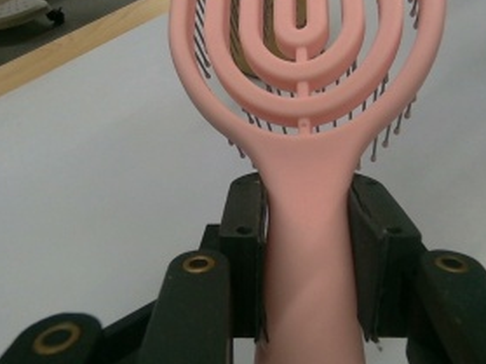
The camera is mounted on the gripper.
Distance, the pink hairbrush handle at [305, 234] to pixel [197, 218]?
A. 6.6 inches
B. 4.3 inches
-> A. 6.6 inches
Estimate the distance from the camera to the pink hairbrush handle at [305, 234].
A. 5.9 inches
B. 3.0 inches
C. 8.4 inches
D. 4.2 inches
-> B. 3.0 inches
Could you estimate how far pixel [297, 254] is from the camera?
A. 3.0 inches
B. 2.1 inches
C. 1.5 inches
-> A. 3.0 inches
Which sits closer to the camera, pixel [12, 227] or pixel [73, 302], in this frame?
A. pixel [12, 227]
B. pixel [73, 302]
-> B. pixel [73, 302]
